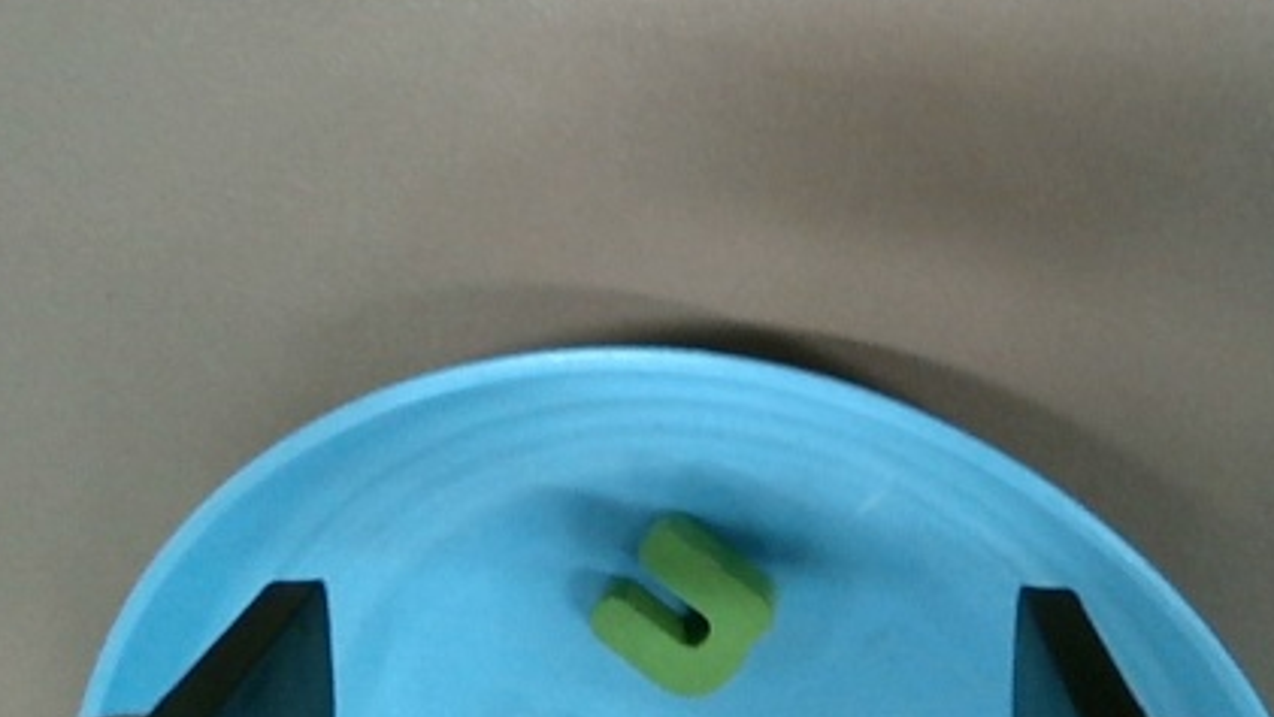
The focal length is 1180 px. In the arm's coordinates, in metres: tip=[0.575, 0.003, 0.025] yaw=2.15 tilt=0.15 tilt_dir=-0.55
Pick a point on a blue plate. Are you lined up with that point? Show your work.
Blue plate: at (470, 500)
Where the gripper would land: (694, 591)
Offset right in the image ≈ -0.038 m
Offset up in the image ≈ 0.012 m
Image right, in the arm's axes = (cos(yaw), sin(yaw)) = (cos(2.15), sin(2.15)) = (-0.547, 0.837)
Image up, in the arm's axes = (-sin(yaw), cos(yaw)) = (-0.837, -0.547)
Move = offset right × image right + offset up × image up = -0.038 × (-0.547, 0.837) + 0.012 × (-0.837, -0.547) = (0.011, -0.038) m
Target = tip + move = (0.575, 0.003) + (0.011, -0.038) = (0.586, -0.035) m
Distance to move = √(0.011² + (-0.038)²) = 0.040 m
Lined up (within 0.02 m)? 0.040 ≥ 0.02, so no
